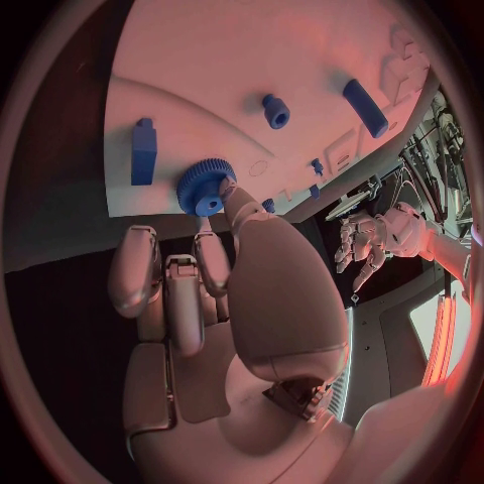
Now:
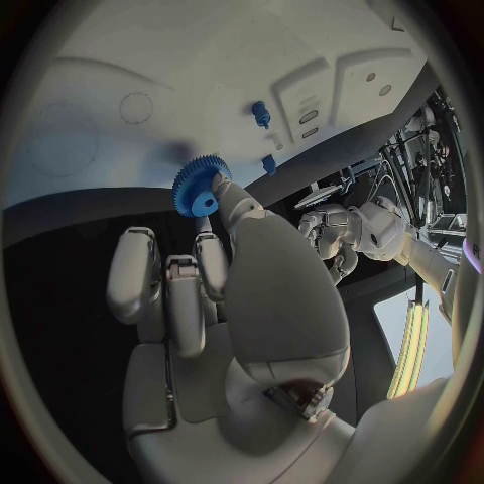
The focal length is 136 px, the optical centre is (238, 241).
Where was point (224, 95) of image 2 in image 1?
[300, 159]
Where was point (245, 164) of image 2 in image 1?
[298, 193]
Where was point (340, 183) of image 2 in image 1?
[368, 189]
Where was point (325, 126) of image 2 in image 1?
[353, 159]
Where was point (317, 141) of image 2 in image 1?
[347, 168]
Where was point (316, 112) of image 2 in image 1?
[347, 156]
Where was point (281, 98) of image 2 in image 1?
[329, 156]
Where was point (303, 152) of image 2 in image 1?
[337, 177]
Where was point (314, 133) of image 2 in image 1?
[346, 166]
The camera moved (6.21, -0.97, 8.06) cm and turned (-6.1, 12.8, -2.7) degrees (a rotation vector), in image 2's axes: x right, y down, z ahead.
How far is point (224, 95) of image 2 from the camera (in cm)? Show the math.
Same point in image 1: (300, 159)
Lens distortion: too large to triangulate
Depth by eye ≈ 8.2 cm
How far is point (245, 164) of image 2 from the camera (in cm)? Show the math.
Same point in image 1: (298, 193)
Lens distortion: too large to triangulate
Depth by eye ≈ 20.8 cm
